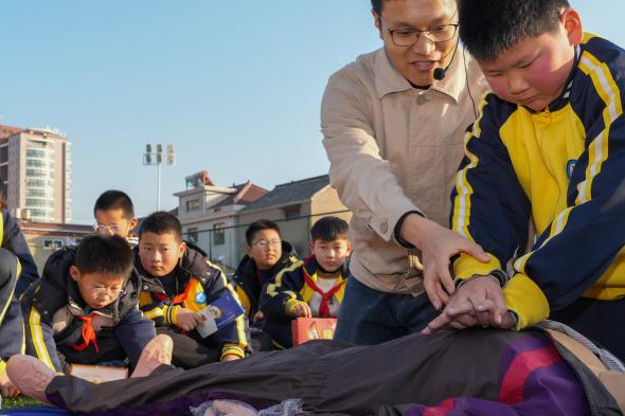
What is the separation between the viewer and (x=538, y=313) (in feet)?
6.97

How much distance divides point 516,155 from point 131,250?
3.13m

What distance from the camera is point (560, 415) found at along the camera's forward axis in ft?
6.01

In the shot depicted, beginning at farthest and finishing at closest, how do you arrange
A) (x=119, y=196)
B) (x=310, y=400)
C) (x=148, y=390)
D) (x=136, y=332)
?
(x=119, y=196)
(x=136, y=332)
(x=148, y=390)
(x=310, y=400)

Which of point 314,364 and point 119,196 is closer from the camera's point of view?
point 314,364

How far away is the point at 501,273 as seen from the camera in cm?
223

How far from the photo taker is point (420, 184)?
3.15m

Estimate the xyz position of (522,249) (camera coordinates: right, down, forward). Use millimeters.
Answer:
(809, 159, 2850)

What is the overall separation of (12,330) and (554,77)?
3961mm

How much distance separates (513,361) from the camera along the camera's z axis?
77.4 inches

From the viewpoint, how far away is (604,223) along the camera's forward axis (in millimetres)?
2125

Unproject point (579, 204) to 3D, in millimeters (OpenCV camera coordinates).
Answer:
(786, -10, 2173)

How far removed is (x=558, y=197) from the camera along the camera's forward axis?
8.38ft

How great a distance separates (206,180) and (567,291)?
1878 inches

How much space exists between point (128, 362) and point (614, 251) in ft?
12.6

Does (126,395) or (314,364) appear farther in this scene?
(126,395)

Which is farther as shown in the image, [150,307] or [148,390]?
[150,307]

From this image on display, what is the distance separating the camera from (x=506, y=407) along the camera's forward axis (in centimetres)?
184

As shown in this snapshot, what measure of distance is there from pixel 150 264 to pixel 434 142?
3.21m

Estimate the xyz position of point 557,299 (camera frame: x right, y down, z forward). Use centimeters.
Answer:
(72, 27, 216)

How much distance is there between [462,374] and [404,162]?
4.24 feet

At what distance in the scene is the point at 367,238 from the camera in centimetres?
314

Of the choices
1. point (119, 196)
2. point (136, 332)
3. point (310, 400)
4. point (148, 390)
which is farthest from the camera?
point (119, 196)
